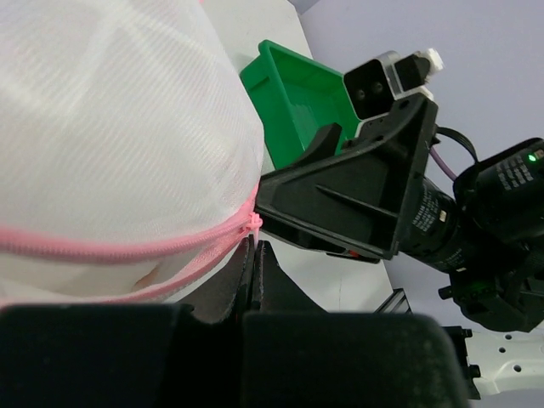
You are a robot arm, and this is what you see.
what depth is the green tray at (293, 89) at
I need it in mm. 602 mm
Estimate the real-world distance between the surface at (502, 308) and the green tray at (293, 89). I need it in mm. 475 mm
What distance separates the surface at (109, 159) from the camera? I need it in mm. 121 mm
